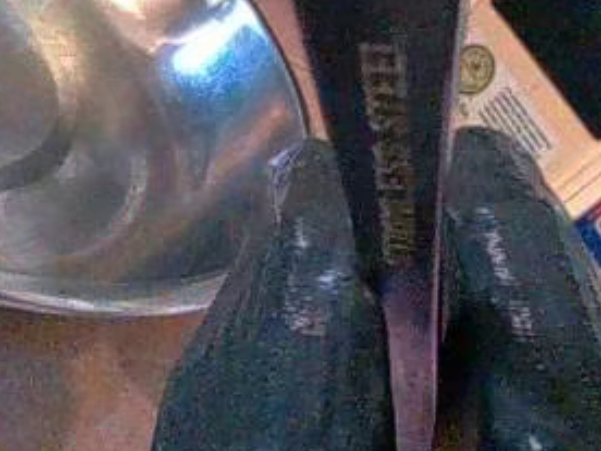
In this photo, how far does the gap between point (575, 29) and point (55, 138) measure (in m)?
0.172

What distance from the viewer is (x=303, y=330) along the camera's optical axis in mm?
64

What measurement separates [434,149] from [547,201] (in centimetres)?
2.0

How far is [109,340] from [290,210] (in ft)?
0.353

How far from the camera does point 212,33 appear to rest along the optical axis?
0.225m

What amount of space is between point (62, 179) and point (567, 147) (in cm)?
16.1

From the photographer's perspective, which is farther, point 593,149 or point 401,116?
point 593,149

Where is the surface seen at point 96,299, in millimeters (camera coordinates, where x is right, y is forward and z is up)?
(-30, 132, -10)

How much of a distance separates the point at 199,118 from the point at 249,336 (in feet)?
0.521

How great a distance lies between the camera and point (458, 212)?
7.3 cm

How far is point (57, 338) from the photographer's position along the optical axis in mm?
164

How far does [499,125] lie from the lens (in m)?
0.292

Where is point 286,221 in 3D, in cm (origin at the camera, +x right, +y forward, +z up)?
(-0.1, 7.2, 0.0)

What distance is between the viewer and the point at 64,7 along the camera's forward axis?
0.222 meters

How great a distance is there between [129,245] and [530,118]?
0.151 meters

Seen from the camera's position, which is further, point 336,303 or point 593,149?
point 593,149

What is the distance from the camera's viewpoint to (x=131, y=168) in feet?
0.682

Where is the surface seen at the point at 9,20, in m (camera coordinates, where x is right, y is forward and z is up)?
(-0.071, 0.211, 0.050)

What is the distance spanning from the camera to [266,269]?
0.069 m

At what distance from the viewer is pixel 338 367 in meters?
0.063
